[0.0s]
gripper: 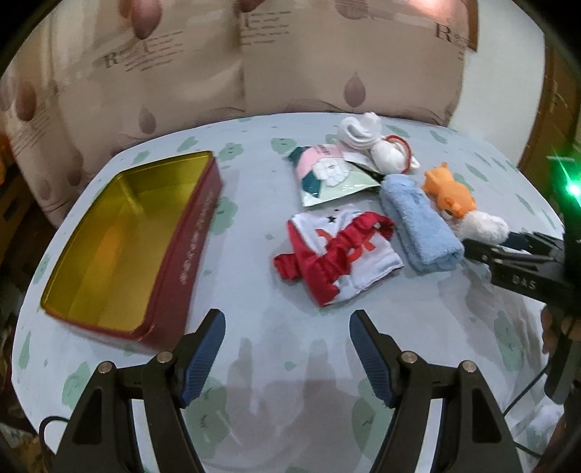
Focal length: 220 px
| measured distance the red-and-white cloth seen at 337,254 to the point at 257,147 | 29 centimeters. |
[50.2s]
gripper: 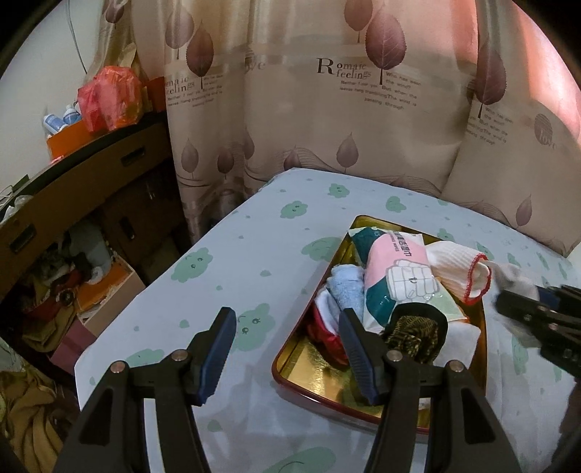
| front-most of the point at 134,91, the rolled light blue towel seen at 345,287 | The rolled light blue towel seen at 345,287. |
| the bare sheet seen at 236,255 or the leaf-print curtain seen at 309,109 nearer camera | The bare sheet. |
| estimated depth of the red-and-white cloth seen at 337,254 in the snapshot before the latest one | 14 centimeters. |
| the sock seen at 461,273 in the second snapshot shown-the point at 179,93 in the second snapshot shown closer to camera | The sock seen at 461,273 in the second snapshot shown. |
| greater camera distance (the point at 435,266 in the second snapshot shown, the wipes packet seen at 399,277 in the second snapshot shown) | The point at 435,266 in the second snapshot shown. |
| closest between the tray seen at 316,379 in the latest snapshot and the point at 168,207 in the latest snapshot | The tray seen at 316,379 in the latest snapshot. |
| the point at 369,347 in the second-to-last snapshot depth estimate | 8 centimeters. |
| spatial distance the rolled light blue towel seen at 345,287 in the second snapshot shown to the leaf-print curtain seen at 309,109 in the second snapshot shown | 45 centimeters. |
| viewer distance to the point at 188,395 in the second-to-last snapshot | 6 centimeters. |
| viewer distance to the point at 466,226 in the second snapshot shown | 36 centimeters. |
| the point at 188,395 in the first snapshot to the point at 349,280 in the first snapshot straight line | 13 centimeters. |
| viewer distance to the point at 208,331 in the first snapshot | 9 centimeters. |
